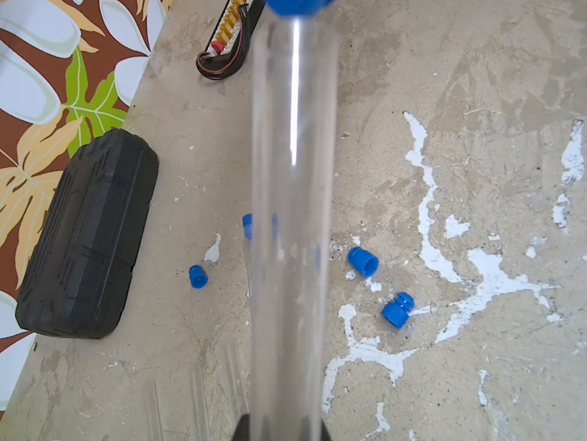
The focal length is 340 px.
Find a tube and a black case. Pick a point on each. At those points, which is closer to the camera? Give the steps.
Tube: at (296, 43), depth ≈ 5.3 cm
Black case: at (73, 294), depth ≈ 35.6 cm
Comparison: 5.3 < 35.6
Answer: tube
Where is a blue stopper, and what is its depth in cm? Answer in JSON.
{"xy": [363, 260], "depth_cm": 24.4}
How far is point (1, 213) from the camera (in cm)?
48.3
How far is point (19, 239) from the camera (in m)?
0.50
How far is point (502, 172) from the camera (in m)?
0.23
